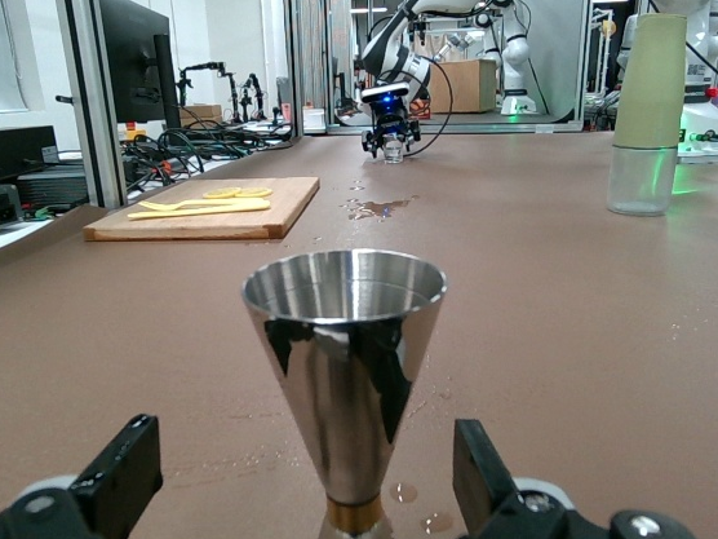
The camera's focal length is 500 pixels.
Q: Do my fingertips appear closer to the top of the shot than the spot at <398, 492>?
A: Yes.
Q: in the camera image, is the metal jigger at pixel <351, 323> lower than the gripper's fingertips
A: No.
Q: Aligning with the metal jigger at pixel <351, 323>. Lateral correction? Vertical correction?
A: Move 1.3 cm to the right and 5.1 cm up.
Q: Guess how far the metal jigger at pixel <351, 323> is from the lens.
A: Its depth is about 9.7 cm.
